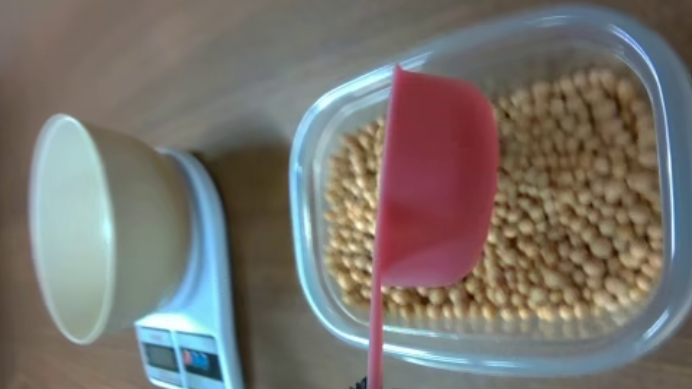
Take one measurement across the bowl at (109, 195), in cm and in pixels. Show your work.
True span ≈ 13.6 cm
Edge pixels: (110, 130), (110, 330)
Span in pixels = 330 - 130 = 200 px
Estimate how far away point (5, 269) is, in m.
0.897
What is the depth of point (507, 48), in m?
0.159
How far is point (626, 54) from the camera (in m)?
0.133
